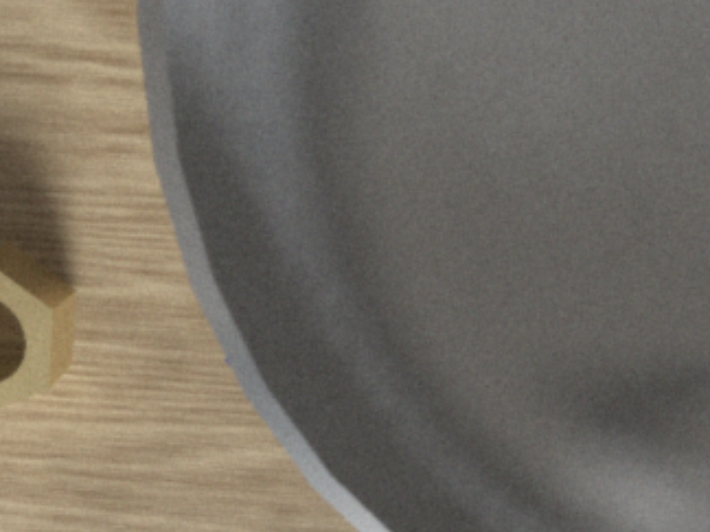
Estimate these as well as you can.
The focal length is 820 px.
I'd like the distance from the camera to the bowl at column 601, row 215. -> Close to 14.5cm.
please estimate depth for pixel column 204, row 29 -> It's roughly 10.4cm from the lens.
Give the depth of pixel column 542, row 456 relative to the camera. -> The camera is 13.6cm from pixel column 542, row 456.
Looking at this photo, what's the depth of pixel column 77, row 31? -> The depth is 13.9cm.
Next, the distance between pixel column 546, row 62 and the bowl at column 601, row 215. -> 2.8cm or so.
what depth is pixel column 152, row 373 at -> Its depth is about 15.3cm.
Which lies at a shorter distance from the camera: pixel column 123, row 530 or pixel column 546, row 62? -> Going with pixel column 546, row 62.
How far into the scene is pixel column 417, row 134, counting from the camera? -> About 13.6cm.
